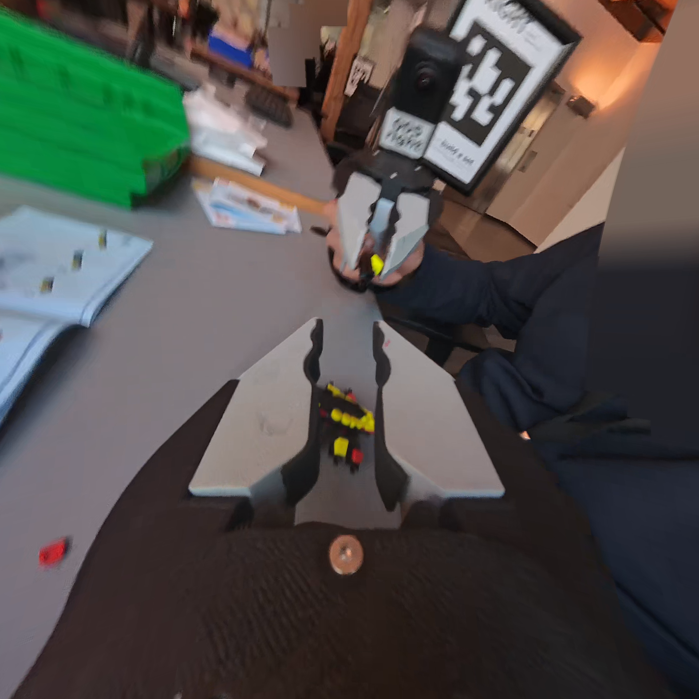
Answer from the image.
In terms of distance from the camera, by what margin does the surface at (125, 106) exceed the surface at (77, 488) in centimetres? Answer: approx. 26.3cm
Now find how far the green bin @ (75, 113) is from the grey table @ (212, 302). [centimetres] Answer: approx. 20.4cm
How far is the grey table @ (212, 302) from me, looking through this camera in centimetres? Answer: approx. 27.6cm
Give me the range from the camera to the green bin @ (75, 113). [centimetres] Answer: approx. 26.3cm
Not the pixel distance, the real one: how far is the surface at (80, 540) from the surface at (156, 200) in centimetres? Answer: approx. 38.3cm
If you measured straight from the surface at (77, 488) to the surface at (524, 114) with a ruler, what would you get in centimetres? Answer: approx. 89.5cm
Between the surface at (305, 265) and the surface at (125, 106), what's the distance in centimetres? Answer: approx. 33.8cm
